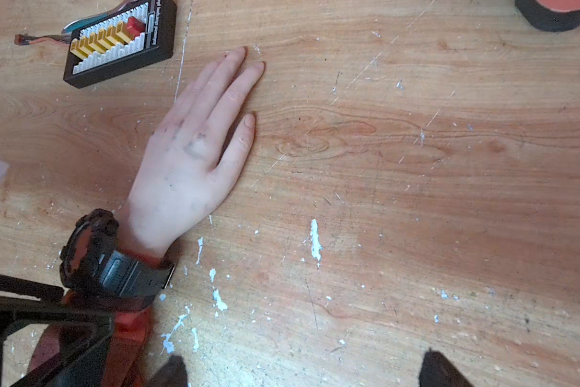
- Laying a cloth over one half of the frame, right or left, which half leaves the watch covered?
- left
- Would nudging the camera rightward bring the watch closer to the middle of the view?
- no
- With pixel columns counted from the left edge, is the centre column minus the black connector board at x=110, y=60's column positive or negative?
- positive
